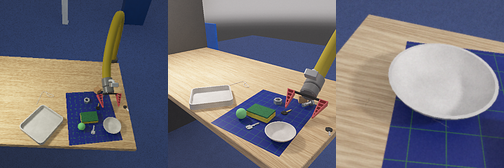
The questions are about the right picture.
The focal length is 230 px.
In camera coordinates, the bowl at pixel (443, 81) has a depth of 227 mm.
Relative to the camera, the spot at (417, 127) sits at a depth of 189 mm.
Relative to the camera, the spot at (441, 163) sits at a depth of 166 mm.
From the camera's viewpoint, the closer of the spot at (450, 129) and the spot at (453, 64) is the spot at (450, 129).
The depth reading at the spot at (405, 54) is 226 mm.
